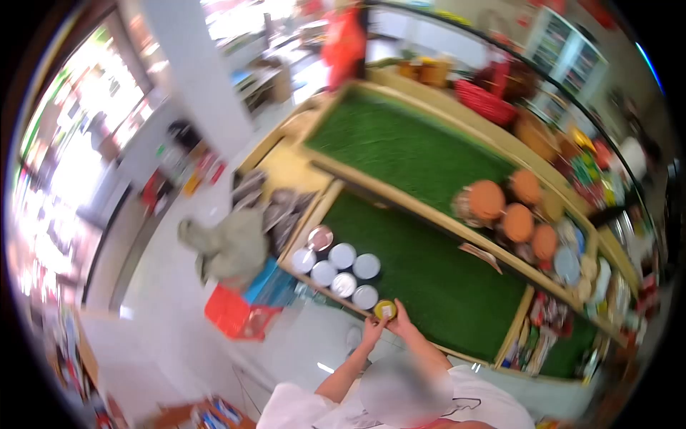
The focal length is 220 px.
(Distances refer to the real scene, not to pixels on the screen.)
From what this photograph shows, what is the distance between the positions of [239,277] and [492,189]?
3.193ft

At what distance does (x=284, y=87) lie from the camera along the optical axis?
206.9 cm

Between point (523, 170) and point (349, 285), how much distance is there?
0.706 m

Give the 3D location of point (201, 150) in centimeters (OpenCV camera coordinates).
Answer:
(-127.3, -56.6, 152.3)

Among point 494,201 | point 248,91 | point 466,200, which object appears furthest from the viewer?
point 248,91

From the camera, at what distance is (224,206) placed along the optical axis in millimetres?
1747

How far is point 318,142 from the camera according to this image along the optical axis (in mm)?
643

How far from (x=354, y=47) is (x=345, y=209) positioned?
0.796m

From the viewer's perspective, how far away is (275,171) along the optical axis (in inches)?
46.27

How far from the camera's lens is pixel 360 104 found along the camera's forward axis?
2.108ft

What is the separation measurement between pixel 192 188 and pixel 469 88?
2083mm

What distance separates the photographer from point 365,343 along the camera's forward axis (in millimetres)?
597

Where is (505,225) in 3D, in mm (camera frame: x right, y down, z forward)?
(389, 25, 438)

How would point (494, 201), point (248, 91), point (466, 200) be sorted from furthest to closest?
1. point (248, 91)
2. point (466, 200)
3. point (494, 201)

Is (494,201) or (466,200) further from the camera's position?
(466,200)

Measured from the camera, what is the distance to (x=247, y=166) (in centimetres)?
114.0

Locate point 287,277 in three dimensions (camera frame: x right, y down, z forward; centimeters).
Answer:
(-29.4, 29.9, 100.4)

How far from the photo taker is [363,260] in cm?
81.8

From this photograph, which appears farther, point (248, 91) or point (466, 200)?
point (248, 91)

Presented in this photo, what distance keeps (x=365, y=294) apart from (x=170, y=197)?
1.930 m

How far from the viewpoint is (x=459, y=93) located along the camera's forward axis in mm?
627

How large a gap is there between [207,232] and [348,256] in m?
0.638
